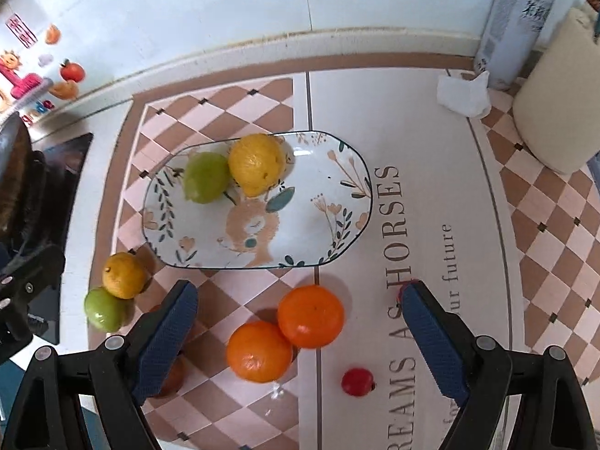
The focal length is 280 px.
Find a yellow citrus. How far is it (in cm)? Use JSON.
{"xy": [257, 164], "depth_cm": 28.1}
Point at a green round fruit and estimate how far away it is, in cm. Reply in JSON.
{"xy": [205, 177], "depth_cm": 29.4}
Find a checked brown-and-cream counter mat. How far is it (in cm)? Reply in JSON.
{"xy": [227, 423], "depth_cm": 24.5}
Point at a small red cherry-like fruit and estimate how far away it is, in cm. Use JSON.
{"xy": [357, 382], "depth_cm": 22.9}
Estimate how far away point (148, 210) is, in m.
0.323
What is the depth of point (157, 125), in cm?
40.6
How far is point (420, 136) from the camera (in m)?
0.333
